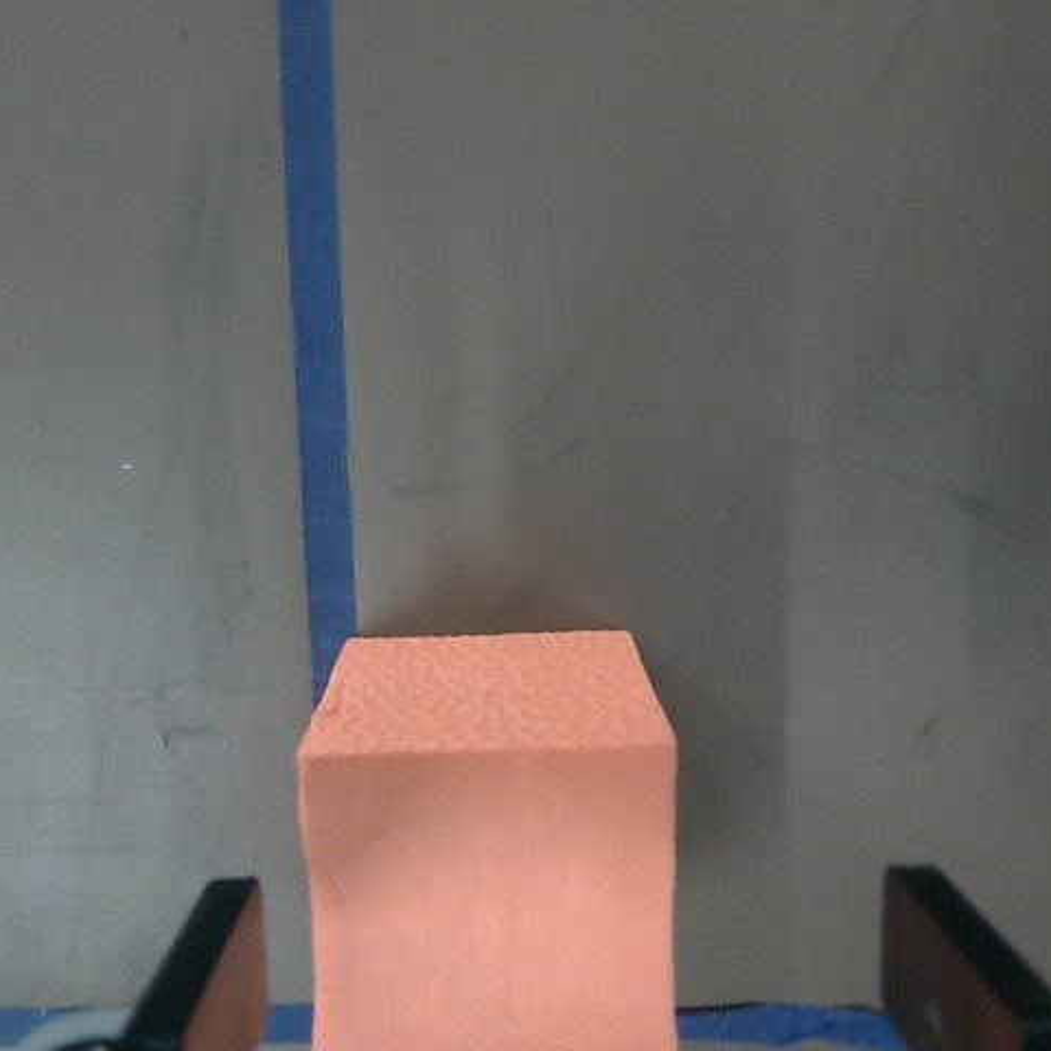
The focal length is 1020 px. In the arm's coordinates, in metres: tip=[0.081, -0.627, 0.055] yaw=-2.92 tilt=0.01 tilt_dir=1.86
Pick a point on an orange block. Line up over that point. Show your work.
Orange block: pixel (489, 776)
Going straight down, the gripper lands at: (565, 889)
Offset right in the picture ≈ -0.012 m
Offset up in the picture ≈ 0.019 m
Picture right, in the arm's axes = (cos(yaw), sin(yaw)) = (cos(-2.92), sin(-2.92)) = (-0.976, -0.220)
Picture up, in the arm's axes = (-sin(yaw), cos(yaw)) = (0.220, -0.976)
Move = offset right × picture right + offset up × picture up = -0.012 × (-0.976, -0.220) + 0.019 × (0.220, -0.976) = (0.016, -0.016) m
New position = tip + move = (0.081, -0.627) + (0.016, -0.016) = (0.097, -0.643) m
Distance to move = √(0.016² + (-0.016)²) = 0.023 m
Already lined up (within 0.02 m)? 0.023 ≥ 0.02, so no
